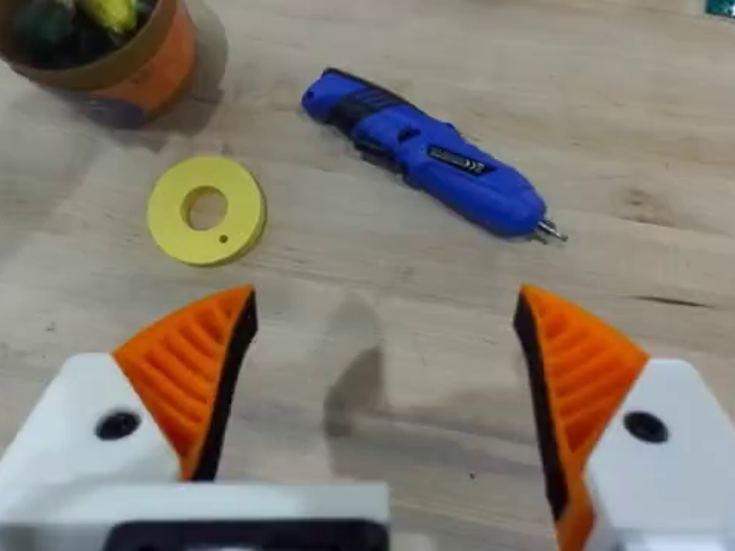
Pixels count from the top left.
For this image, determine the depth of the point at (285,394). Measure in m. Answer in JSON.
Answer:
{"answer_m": 0.417}
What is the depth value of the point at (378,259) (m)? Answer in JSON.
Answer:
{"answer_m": 0.436}
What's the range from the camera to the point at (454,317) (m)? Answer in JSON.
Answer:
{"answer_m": 0.424}
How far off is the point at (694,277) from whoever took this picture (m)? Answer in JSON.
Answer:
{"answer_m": 0.423}
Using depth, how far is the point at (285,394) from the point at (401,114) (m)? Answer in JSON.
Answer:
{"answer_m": 0.227}
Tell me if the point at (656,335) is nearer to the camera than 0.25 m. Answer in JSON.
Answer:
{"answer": false}
